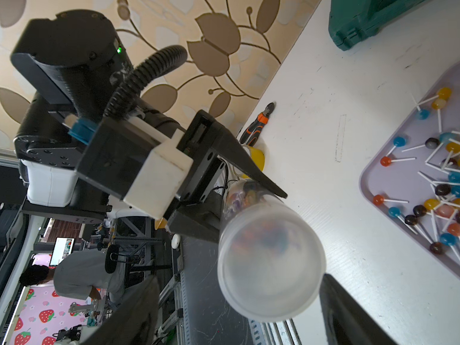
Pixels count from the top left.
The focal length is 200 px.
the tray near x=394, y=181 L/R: Right
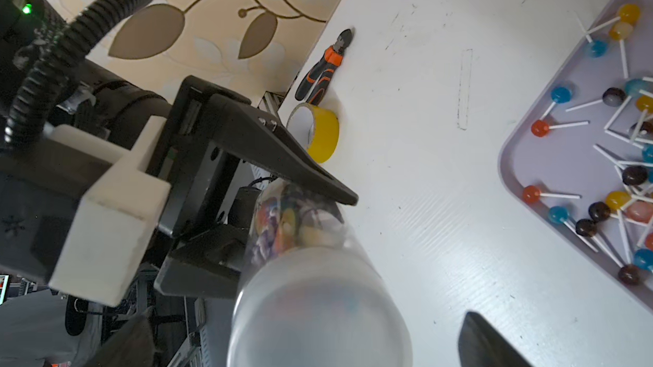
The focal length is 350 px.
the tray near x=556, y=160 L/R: Right
